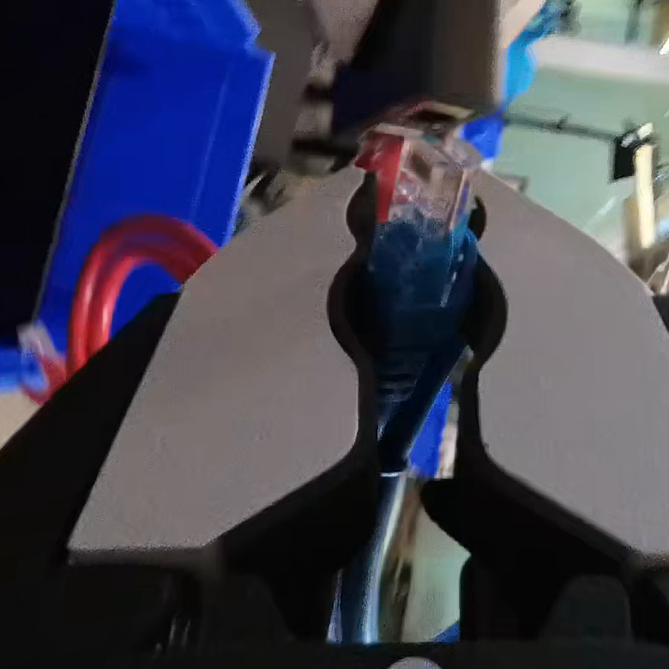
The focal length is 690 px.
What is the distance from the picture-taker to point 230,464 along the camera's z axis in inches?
3.03

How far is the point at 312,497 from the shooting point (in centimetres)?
7.3

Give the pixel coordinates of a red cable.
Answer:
(131, 263)

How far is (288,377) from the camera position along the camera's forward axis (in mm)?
86

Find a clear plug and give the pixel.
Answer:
(425, 178)

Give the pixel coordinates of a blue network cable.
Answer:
[412,298]

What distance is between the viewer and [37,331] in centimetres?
32.6

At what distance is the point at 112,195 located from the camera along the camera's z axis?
45.5cm

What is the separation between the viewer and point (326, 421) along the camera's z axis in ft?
0.26

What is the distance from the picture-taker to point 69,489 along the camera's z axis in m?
0.08
